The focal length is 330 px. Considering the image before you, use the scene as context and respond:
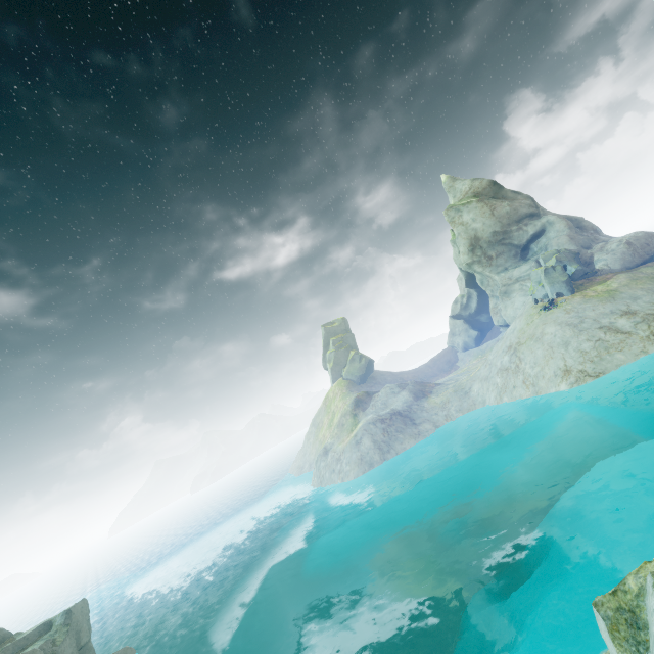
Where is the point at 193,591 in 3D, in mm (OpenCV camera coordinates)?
(-22787, 45137, 55875)

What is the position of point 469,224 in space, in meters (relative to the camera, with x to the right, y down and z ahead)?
(22.46, -16.18, 51.53)

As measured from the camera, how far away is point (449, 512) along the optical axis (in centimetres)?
2898

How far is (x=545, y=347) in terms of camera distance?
108 feet

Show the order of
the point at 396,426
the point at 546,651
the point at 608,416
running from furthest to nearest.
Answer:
1. the point at 396,426
2. the point at 608,416
3. the point at 546,651

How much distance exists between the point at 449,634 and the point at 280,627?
1842 cm

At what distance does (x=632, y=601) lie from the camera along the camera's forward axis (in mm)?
5160

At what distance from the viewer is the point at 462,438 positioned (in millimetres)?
36750

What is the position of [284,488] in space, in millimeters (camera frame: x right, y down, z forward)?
(-8584, 32783, 66188)

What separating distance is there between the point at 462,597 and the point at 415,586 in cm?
518

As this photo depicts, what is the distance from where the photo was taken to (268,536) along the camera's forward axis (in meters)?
55.4

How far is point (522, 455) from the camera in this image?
2722cm

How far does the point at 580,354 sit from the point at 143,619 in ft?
262

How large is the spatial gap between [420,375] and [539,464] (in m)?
43.1

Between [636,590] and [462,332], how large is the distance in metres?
64.2

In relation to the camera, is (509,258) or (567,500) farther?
(509,258)

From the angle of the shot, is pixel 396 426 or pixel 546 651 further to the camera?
pixel 396 426

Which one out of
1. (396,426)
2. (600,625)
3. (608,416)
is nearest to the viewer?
(600,625)

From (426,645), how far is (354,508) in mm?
14568

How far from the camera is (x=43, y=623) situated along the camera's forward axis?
26.2 m

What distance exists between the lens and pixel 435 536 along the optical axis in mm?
26922

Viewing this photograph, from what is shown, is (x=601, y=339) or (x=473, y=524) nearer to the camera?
(x=473, y=524)

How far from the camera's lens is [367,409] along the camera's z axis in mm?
49906
